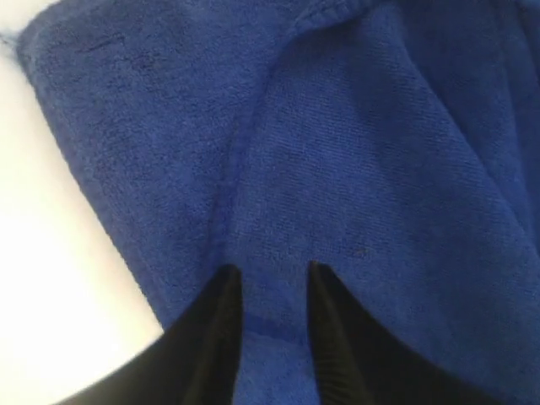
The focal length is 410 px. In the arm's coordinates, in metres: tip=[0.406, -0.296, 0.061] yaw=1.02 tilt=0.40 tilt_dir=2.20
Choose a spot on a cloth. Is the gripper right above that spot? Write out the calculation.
Cloth: at (267, 137)
Where the gripper would land: (261, 275)
Gap right in the picture ≈ 0.002 m
Gap up in the picture ≈ 0.049 m
Picture right, in the arm's axes = (cos(yaw), sin(yaw)) = (cos(1.02), sin(1.02)) = (0.523, 0.852)
Picture up, in the arm's axes = (-sin(yaw), cos(yaw)) = (-0.852, 0.523)
Move = gap right · picture right + gap up · picture up = 0.002 · (0.523, 0.852) + 0.049 · (-0.852, 0.523) = (-0.041, 0.027) m
Goal = tip + move = (0.406, -0.296) + (-0.041, 0.027) = (0.365, -0.269) m
Length of the move = √((-0.041)² + 0.027²) = 0.049 m
Lined up (within 0.02 m)? 0.049 ≥ 0.02, so no
